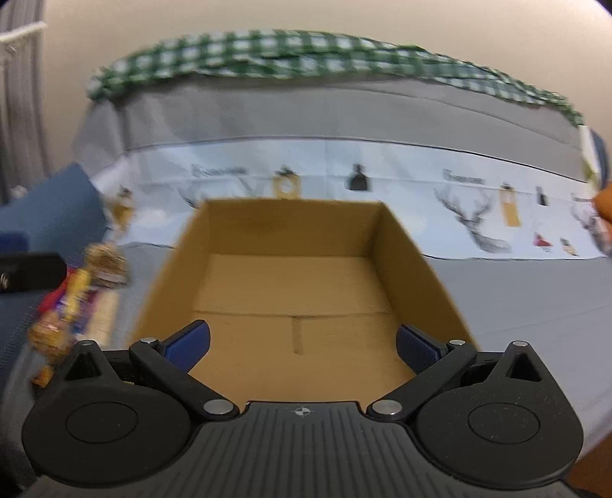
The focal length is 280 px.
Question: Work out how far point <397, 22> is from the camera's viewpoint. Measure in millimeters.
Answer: 596 mm

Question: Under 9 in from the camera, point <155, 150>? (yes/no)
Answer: no

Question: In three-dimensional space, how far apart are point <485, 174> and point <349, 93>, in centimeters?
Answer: 43 cm

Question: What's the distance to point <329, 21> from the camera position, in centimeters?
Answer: 60 cm

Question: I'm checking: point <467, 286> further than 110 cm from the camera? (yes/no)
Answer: no

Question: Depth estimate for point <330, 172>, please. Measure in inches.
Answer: 25 in

